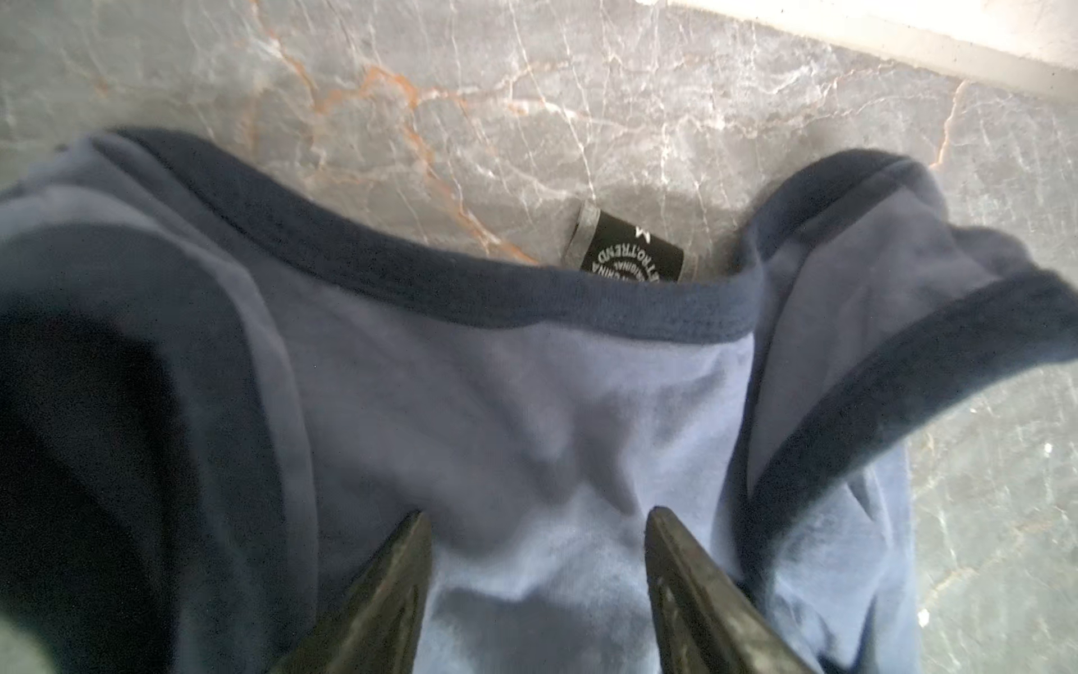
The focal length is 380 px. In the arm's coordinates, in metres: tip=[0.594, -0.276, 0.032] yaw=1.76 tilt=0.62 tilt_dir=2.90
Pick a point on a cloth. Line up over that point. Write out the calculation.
Cloth: at (544, 429)
Where the gripper would land: (534, 544)
Gap right in the image ≈ 0.004 m
Gap up in the image ≈ 0.027 m
Image right, in the arm's axes = (cos(yaw), sin(yaw)) = (cos(1.76), sin(1.76)) = (-0.188, 0.982)
Image up, in the arm's axes = (-sin(yaw), cos(yaw)) = (-0.982, -0.188)
Move = gap right · image right + gap up · image up = 0.004 · (-0.188, 0.982) + 0.027 · (-0.982, -0.188) = (-0.027, -0.001) m
Target = tip + move = (0.594, -0.276) + (-0.027, -0.001) = (0.567, -0.277) m
Length of the move = √((-0.027)² + (-0.001)²) = 0.027 m
Lined up before the move (within 0.02 m)? 0.027 ≥ 0.02, so no
